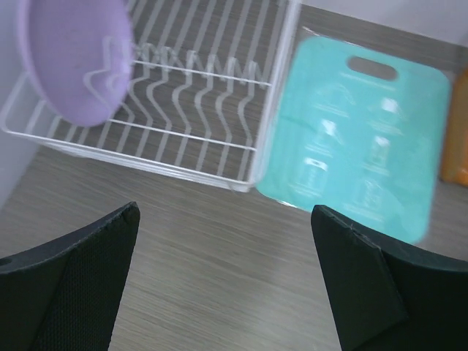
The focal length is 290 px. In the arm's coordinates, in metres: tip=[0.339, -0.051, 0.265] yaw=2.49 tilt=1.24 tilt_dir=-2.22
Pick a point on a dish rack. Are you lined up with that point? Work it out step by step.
Dish rack: at (192, 121)
Going straight down, the gripper lands at: (232, 256)
Offset right in the image ≈ -0.061 m
Offset up in the image ≈ 0.202 m
Image right, in the arm's axes = (cos(yaw), sin(yaw)) = (cos(2.49), sin(2.49)) = (-0.795, 0.606)
Image up, in the arm's axes = (-sin(yaw), cos(yaw)) = (-0.606, -0.795)
Move = offset right × image right + offset up × image up = -0.061 × (-0.795, 0.606) + 0.202 × (-0.606, -0.795) = (-0.074, -0.198) m
Goal = tip + move = (0.339, -0.051) + (-0.074, -0.198) = (0.265, -0.249) m
Length of the move = √((-0.074)² + (-0.198)²) = 0.211 m
Lined up (within 0.02 m)? 0.211 ≥ 0.02, so no
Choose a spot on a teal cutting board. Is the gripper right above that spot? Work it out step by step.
Teal cutting board: at (358, 135)
Going straight down, the gripper lands at: (232, 256)
Offset right in the image ≈ 0.190 m
Offset up in the image ≈ 0.174 m
Image right, in the arm's axes = (cos(yaw), sin(yaw)) = (cos(2.49), sin(2.49)) = (-0.795, 0.606)
Image up, in the arm's axes = (-sin(yaw), cos(yaw)) = (-0.606, -0.795)
Move = offset right × image right + offset up × image up = 0.190 × (-0.795, 0.606) + 0.174 × (-0.606, -0.795) = (-0.256, -0.023) m
Goal = tip + move = (0.339, -0.051) + (-0.256, -0.023) = (0.083, -0.074) m
Length of the move = √((-0.256)² + (-0.023)²) = 0.257 m
Lined up (within 0.02 m)? 0.257 ≥ 0.02, so no
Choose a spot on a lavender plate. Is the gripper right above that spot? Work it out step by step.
Lavender plate: at (62, 33)
Going straight down, the gripper lands at: (232, 256)
Offset right in the image ≈ -0.198 m
Offset up in the image ≈ 0.241 m
Image right, in the arm's axes = (cos(yaw), sin(yaw)) = (cos(2.49), sin(2.49)) = (-0.795, 0.606)
Image up, in the arm's axes = (-sin(yaw), cos(yaw)) = (-0.606, -0.795)
Move = offset right × image right + offset up × image up = -0.198 × (-0.795, 0.606) + 0.241 × (-0.606, -0.795) = (0.011, -0.312) m
Goal = tip + move = (0.339, -0.051) + (0.011, -0.312) = (0.350, -0.363) m
Length of the move = √(0.011² + (-0.312)²) = 0.312 m
Lined up (within 0.02 m)? 0.312 ≥ 0.02, so no
